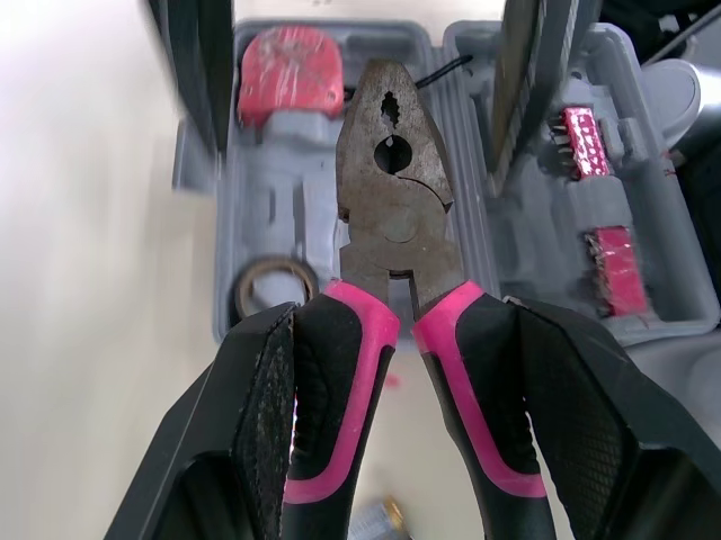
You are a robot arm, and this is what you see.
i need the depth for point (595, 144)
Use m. 0.235 metres
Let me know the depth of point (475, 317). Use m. 0.085 metres
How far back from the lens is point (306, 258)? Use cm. 21.5 centimetres
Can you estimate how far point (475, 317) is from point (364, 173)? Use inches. 1.7 inches
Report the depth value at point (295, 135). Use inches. 9.3 inches
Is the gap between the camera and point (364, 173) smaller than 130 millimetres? yes
